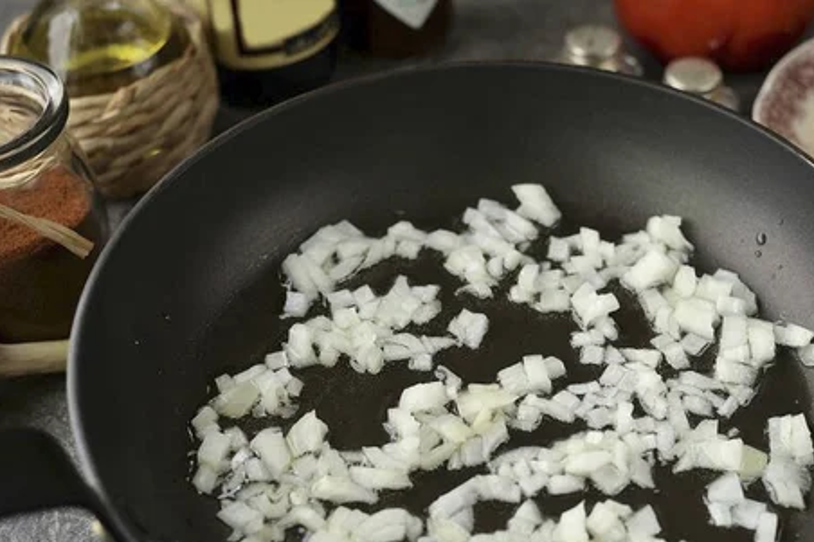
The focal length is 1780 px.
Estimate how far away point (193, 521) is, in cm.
55.4
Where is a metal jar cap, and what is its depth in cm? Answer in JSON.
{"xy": [598, 49], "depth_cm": 72.2}
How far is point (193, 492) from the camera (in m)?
0.563
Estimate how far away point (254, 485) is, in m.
0.563
